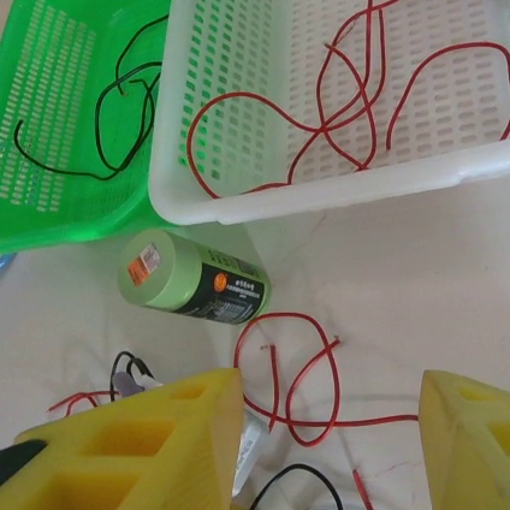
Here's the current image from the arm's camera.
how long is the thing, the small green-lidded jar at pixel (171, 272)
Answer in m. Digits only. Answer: 0.111
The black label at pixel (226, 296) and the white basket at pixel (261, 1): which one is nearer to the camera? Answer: black label
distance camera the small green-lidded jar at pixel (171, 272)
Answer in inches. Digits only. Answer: 11.0
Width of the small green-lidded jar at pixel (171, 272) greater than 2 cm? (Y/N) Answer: Y
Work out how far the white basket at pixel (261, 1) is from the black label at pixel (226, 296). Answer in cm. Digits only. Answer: 27.6
